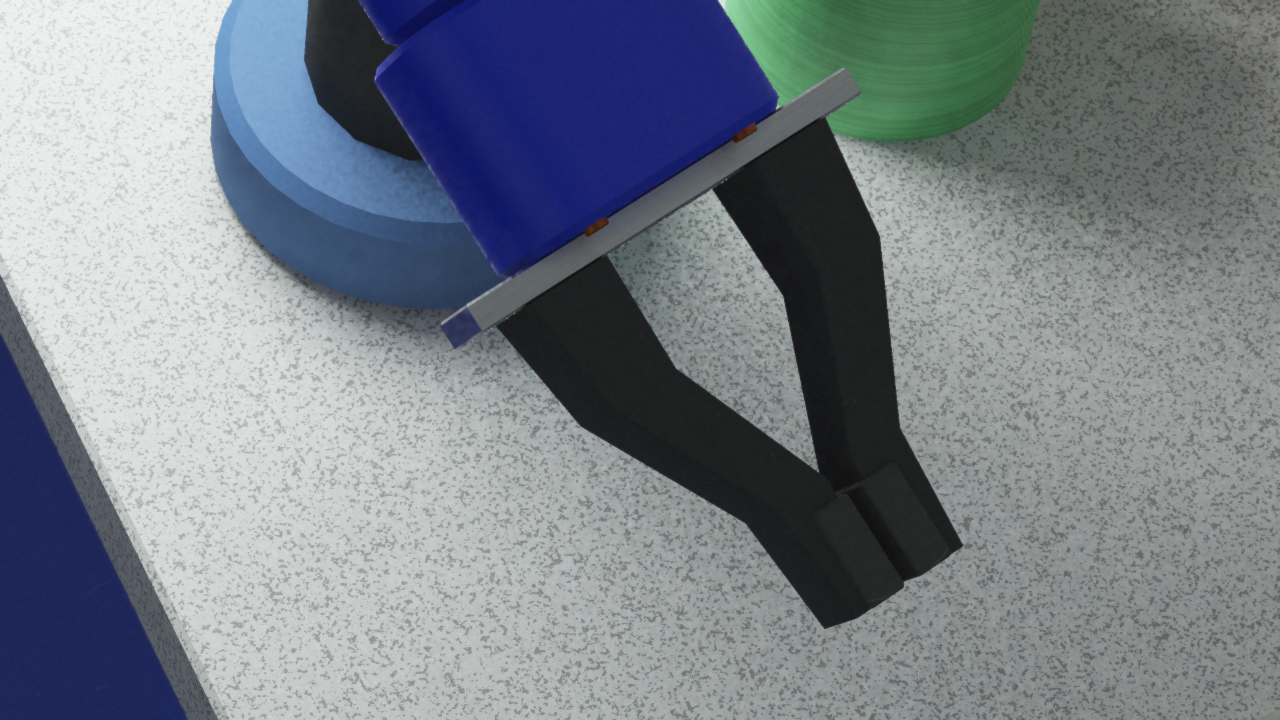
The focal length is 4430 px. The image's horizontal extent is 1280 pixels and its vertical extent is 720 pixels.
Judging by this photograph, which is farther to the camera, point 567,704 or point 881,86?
point 881,86

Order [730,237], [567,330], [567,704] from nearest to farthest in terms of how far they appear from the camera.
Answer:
[567,330] → [567,704] → [730,237]

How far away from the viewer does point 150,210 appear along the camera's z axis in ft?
3.746

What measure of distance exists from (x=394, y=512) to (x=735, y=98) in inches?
12.34

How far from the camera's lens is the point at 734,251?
115.5 cm

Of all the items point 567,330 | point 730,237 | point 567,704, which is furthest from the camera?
point 730,237

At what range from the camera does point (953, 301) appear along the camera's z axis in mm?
1153

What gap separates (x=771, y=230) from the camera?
822 mm

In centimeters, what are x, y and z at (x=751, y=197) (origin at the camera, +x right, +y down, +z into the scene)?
(2.1, -3.0, 82.1)

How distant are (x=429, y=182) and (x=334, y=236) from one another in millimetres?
27

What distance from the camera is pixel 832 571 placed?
807 mm

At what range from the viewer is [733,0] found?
118.7cm

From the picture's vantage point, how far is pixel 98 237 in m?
1.135

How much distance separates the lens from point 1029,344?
1.147 metres

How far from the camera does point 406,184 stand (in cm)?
111.1

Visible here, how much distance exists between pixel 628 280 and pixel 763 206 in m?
0.328

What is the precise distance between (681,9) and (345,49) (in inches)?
11.96

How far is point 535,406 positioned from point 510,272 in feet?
1.004

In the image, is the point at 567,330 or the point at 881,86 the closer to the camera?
the point at 567,330

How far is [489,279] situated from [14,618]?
3.040ft

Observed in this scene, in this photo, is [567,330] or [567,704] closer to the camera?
[567,330]

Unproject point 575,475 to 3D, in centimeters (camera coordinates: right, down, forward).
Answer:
(-1.6, 2.9, 110.8)

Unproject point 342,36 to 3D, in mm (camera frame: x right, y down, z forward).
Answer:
(-74, -80, 1094)
